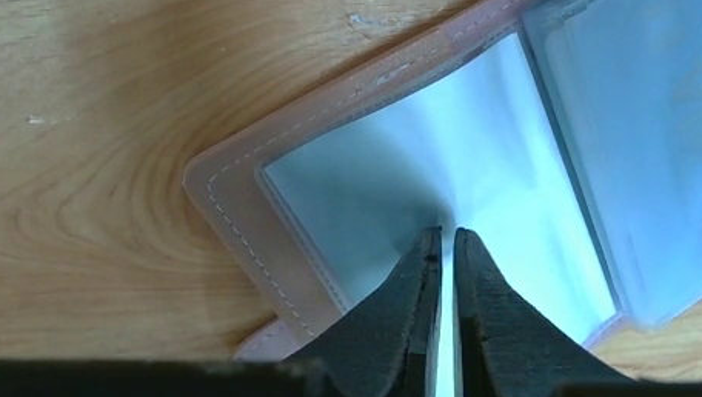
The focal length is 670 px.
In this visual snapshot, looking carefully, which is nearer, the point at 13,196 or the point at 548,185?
the point at 13,196

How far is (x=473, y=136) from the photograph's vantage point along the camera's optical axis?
14.1 cm

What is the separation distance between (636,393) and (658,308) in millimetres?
154

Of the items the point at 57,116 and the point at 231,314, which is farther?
the point at 231,314

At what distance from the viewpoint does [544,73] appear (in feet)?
0.448

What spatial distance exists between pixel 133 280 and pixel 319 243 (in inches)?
1.47

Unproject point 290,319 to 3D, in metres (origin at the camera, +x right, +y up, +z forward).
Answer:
(-0.013, -0.026, 0.150)

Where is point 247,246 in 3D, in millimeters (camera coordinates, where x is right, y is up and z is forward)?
(-20, -10, 140)

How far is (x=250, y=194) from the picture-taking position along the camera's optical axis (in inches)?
5.34

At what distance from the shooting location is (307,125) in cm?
13.3

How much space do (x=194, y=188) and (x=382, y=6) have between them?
0.051 meters

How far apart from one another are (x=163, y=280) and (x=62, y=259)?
1.9cm

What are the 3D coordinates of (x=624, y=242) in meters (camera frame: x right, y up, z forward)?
(0.067, -0.011, 0.157)

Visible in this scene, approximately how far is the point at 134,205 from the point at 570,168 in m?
0.093

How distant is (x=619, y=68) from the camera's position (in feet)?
0.450

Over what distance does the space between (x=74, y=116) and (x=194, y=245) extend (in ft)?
0.111

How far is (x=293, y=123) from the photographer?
5.24 inches

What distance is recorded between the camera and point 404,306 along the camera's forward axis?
9.8 cm

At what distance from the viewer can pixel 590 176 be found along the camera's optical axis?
148mm

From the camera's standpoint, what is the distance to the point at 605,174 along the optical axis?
14.8cm
